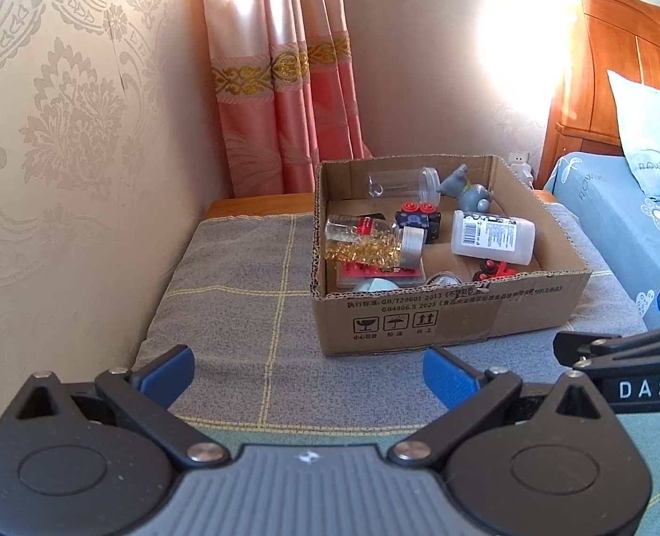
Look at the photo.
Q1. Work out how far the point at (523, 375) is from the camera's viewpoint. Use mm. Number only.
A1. 271

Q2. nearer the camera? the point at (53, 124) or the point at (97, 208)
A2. point at (53, 124)

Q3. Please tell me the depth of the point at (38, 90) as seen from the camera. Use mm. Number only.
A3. 175

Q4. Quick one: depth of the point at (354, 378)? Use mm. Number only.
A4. 285

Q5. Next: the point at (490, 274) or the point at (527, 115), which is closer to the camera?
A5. point at (490, 274)

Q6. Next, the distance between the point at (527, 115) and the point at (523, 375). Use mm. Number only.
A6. 1110

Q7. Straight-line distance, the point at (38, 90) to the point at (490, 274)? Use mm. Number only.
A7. 427

